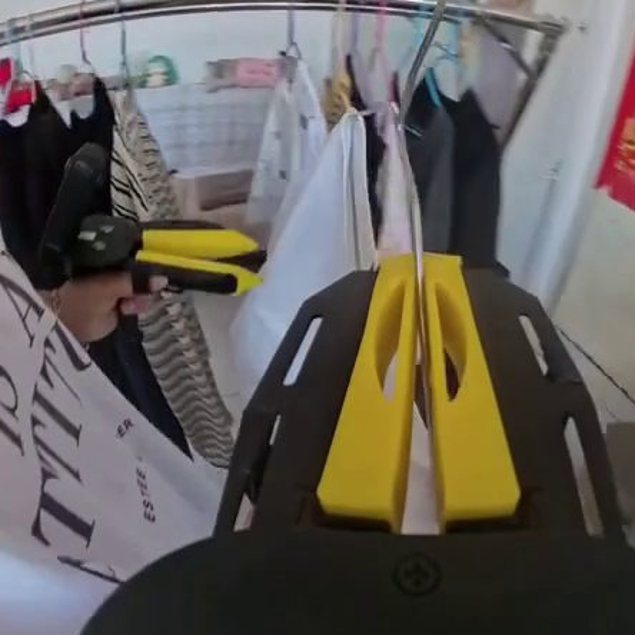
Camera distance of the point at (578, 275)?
5.4 feet
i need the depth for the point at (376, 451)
0.2 feet
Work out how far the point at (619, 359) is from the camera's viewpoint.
4.8 feet
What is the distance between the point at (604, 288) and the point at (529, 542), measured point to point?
6.3 feet
